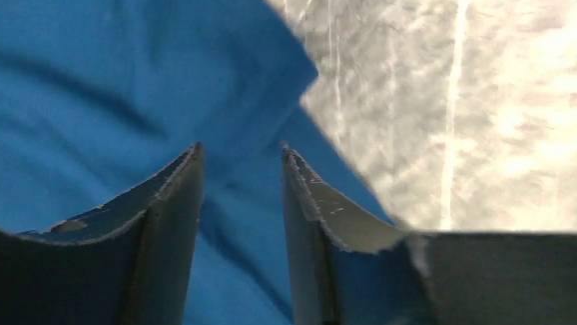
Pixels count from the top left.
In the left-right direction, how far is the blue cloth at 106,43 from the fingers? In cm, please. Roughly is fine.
left: 8 cm
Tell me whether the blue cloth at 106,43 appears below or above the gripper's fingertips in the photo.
above
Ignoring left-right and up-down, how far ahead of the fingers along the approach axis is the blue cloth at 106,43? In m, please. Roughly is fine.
0.08 m
